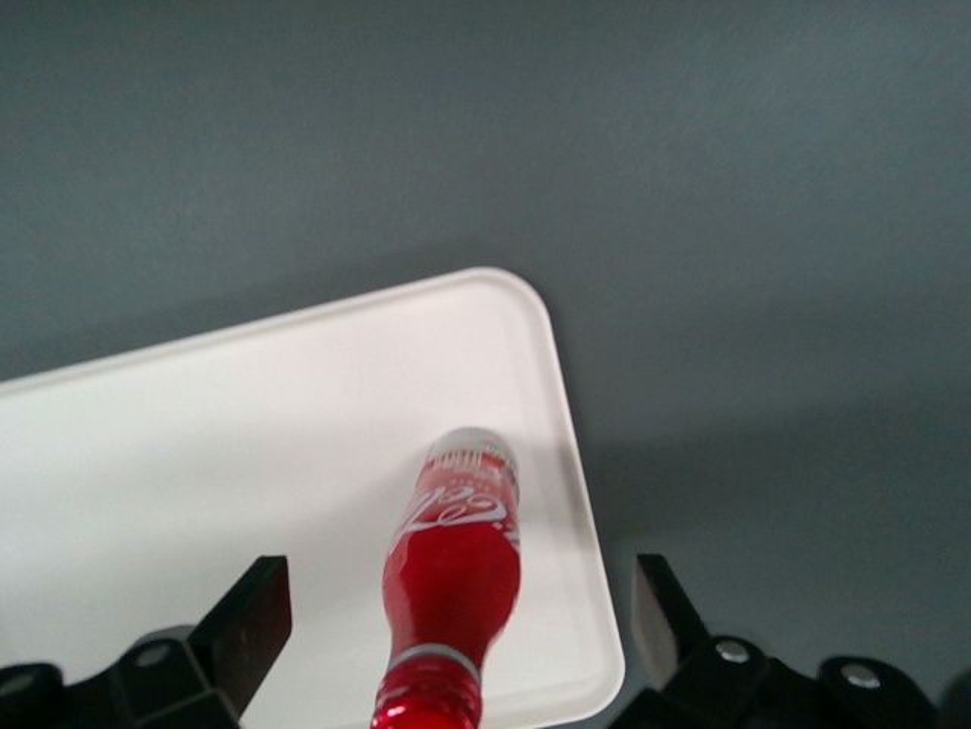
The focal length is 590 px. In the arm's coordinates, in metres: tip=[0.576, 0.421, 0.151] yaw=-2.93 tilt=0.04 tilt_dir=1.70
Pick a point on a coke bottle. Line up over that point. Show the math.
Coke bottle: at (452, 558)
Spot straight below the gripper: (477, 413)
Offset right in the picture ≈ -0.003 m
Offset up in the picture ≈ -0.011 m
Picture right, in the arm's axes = (cos(yaw), sin(yaw)) = (cos(-2.93), sin(-2.93)) = (-0.978, -0.210)
Picture up, in the arm's axes = (-sin(yaw), cos(yaw)) = (0.210, -0.978)
Move = offset right × picture right + offset up × picture up = -0.003 × (-0.978, -0.210) + (-0.011) × (0.210, -0.978) = (0.001, 0.011) m
Goal = tip + move = (0.576, 0.421) + (0.001, 0.011) = (0.577, 0.432) m
Length of the move = √(0.001² + 0.011²) = 0.011 m
Lined up before moving (within 0.02 m)? 0.011 < 0.02, so yes
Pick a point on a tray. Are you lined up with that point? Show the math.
Tray: at (167, 463)
Spot straight below the gripper: (477, 413)
Offset right in the picture ≈ -0.173 m
Offset up in the picture ≈ -0.026 m
Picture right, in the arm's axes = (cos(yaw), sin(yaw)) = (cos(-2.93), sin(-2.93)) = (-0.978, -0.210)
Picture up, in the arm's axes = (-sin(yaw), cos(yaw)) = (0.210, -0.978)
Move = offset right × picture right + offset up × picture up = -0.173 × (-0.978, -0.210) + (-0.026) × (0.210, -0.978) = (0.164, 0.062) m
Goal = tip + move = (0.576, 0.421) + (0.164, 0.062) = (0.740, 0.483) m
Length of the move = √(0.164² + 0.062²) = 0.175 m
Lined up (within 0.02 m)? 0.175 ≥ 0.02, so no
